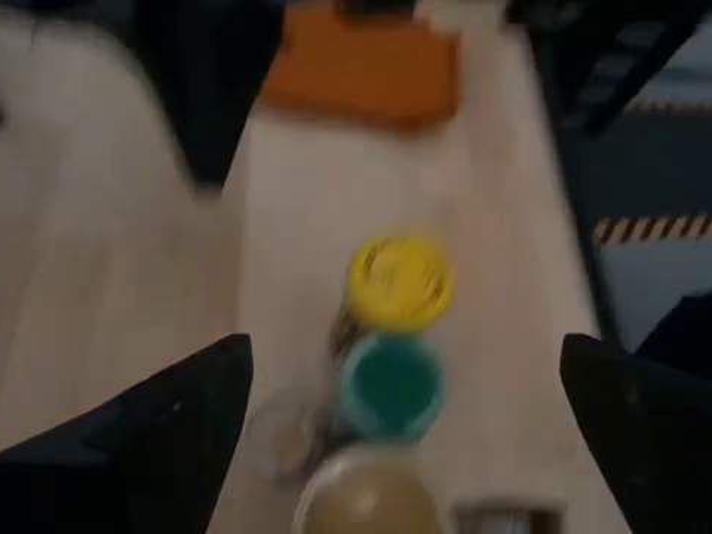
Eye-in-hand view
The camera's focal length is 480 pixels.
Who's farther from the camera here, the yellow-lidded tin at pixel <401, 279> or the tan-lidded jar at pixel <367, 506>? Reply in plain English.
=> Ranking the yellow-lidded tin at pixel <401, 279> and the tan-lidded jar at pixel <367, 506> by depth, the farther comes out as the yellow-lidded tin.
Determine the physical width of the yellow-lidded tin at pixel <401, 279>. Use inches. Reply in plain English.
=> For the yellow-lidded tin at pixel <401, 279>, the width is 1.8 in.
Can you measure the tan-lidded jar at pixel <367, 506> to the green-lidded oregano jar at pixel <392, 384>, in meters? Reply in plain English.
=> The straight-line distance between the tan-lidded jar at pixel <367, 506> and the green-lidded oregano jar at pixel <392, 384> is 0.043 m.
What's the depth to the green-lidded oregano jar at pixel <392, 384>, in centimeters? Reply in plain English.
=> The green-lidded oregano jar at pixel <392, 384> sits 18.4 cm from the camera.
